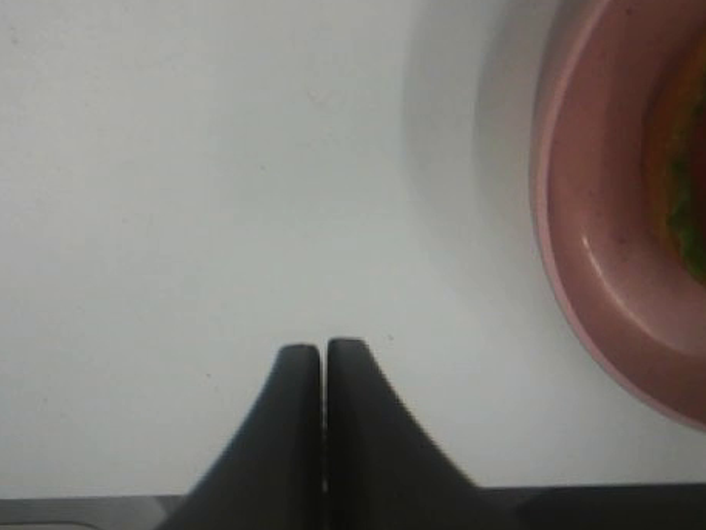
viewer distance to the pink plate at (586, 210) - 0.254 m
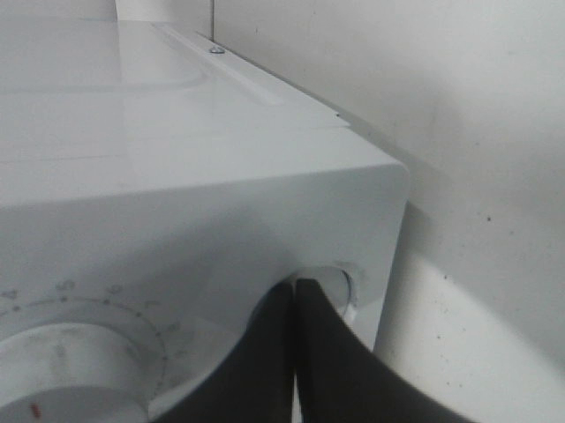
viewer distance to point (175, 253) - 0.098 m
